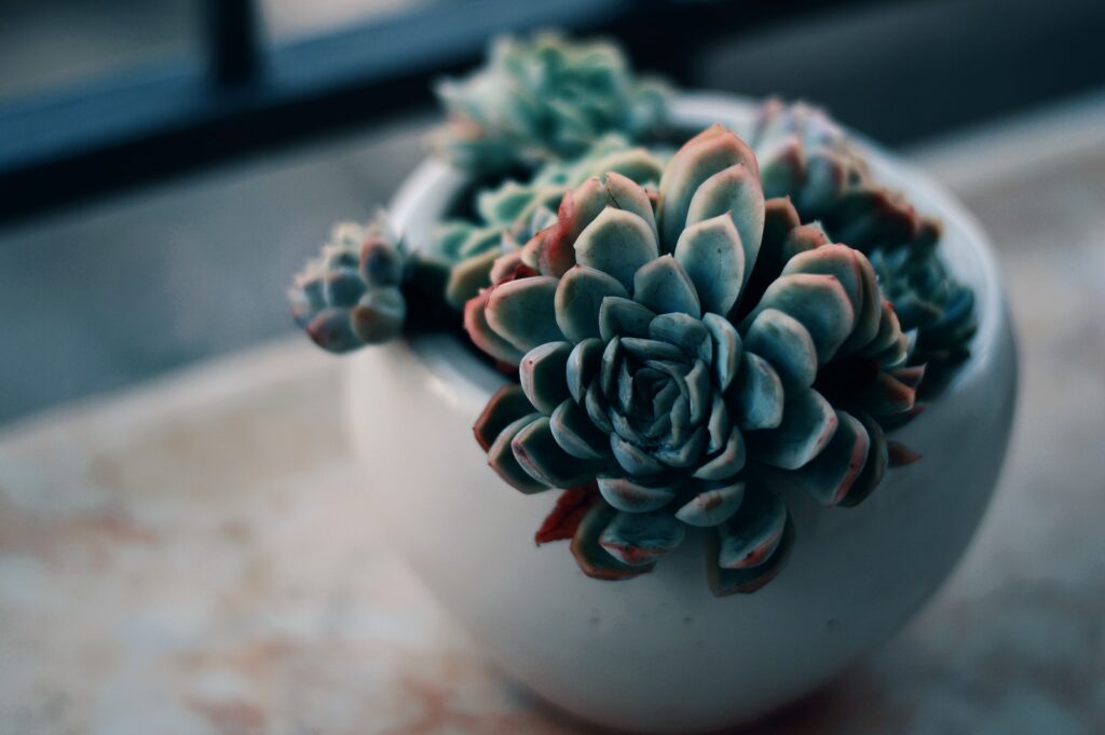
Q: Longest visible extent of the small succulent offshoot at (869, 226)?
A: About 5.9 centimeters.
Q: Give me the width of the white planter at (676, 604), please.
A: It measures about 11.4 centimeters.
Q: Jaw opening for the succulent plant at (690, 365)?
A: 7.3 centimeters, roughly.
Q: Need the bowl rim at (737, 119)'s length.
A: I'd say 11.2 centimeters.
